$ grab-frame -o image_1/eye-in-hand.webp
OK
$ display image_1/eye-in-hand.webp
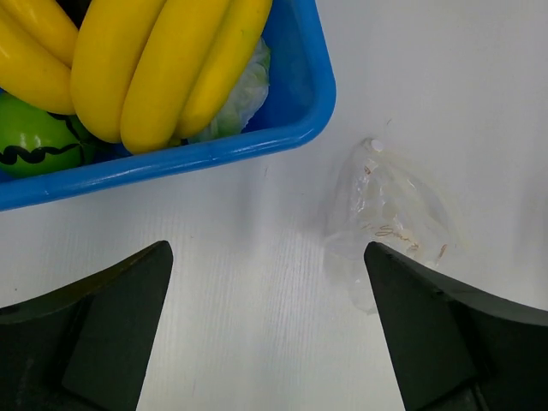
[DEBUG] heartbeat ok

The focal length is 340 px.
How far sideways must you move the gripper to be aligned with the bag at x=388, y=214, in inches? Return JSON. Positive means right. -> {"right_in": 5.2}
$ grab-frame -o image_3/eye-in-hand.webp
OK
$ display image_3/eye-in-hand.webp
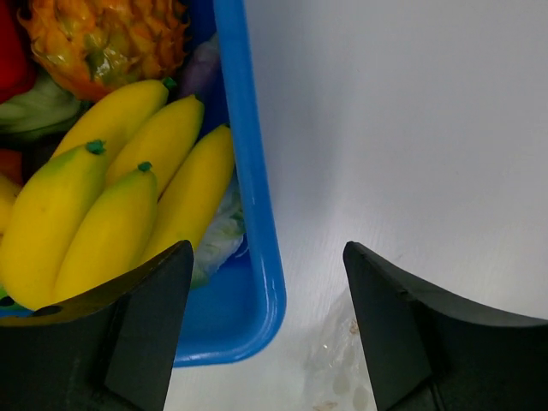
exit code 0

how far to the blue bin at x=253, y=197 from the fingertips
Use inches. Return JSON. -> {"estimate_in": 2.1}
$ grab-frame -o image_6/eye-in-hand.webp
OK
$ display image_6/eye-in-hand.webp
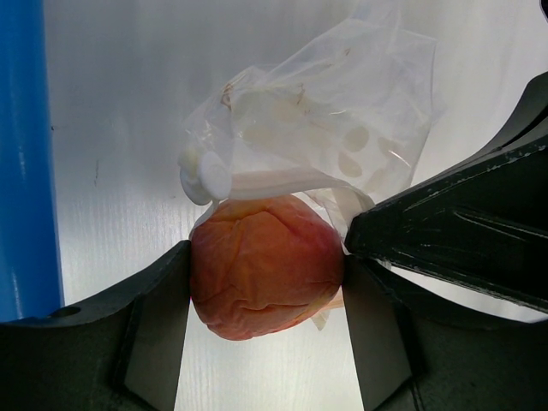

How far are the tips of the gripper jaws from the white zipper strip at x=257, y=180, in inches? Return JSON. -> {"estimate_in": 1.4}
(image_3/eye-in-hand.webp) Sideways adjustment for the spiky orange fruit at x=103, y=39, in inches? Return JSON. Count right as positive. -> {"right_in": -4.2}
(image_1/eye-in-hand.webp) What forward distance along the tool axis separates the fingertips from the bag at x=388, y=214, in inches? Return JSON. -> {"estimate_in": 6.4}
